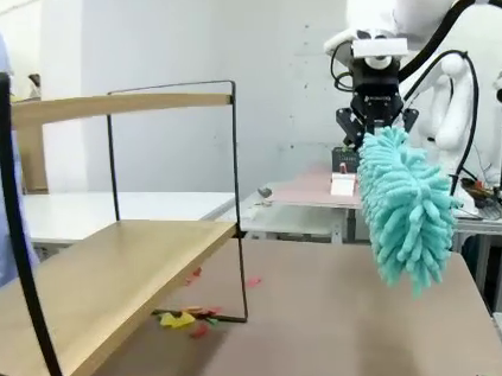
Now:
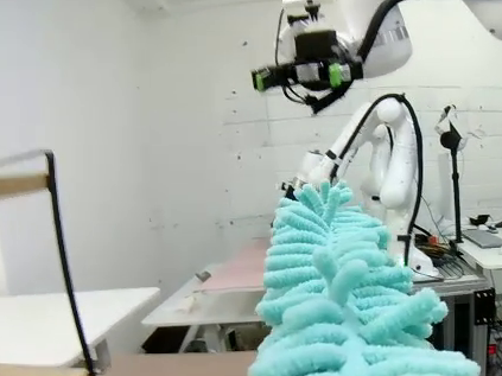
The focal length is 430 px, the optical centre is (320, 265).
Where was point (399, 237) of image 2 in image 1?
[449, 175]
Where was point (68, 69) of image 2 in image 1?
out of view
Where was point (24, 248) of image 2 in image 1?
[104, 152]
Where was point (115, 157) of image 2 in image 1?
[190, 76]
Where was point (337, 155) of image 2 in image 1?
[402, 97]
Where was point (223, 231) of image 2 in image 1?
[284, 154]
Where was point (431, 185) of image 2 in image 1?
[483, 135]
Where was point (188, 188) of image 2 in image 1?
[254, 110]
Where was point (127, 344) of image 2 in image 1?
hidden
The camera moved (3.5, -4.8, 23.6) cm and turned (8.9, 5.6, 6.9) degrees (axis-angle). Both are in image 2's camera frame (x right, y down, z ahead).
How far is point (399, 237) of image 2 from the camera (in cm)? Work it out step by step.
In image 1: (449, 175)
Lens distortion: too large to triangulate
Depth by eye ≈ 168.4 cm
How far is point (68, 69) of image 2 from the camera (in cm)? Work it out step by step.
In image 1: out of view, so can't triangulate
Depth by eye ≈ 194.0 cm
